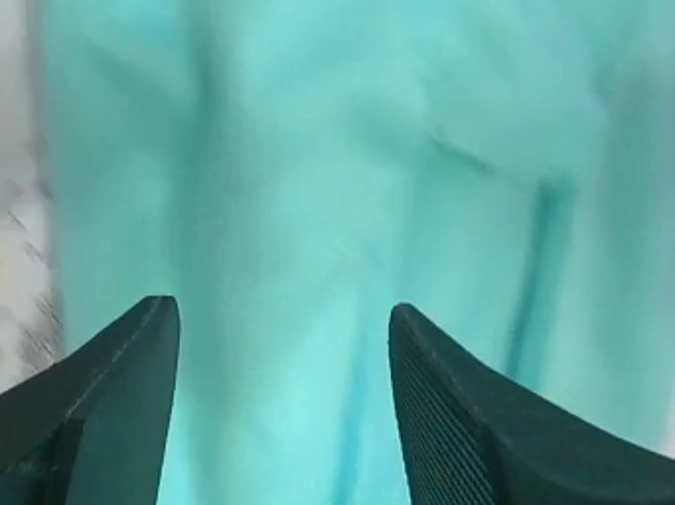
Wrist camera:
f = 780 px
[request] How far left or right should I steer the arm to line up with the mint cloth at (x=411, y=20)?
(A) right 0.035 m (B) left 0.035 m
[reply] A
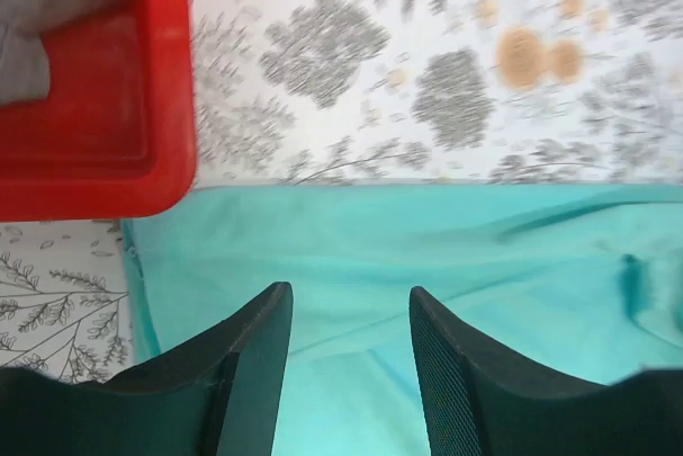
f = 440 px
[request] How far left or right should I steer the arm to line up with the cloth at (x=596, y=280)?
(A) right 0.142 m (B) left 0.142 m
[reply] A
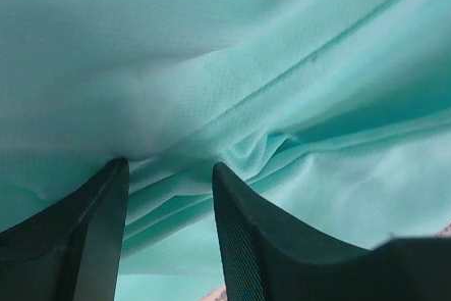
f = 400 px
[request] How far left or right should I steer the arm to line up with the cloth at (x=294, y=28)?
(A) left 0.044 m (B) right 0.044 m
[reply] B
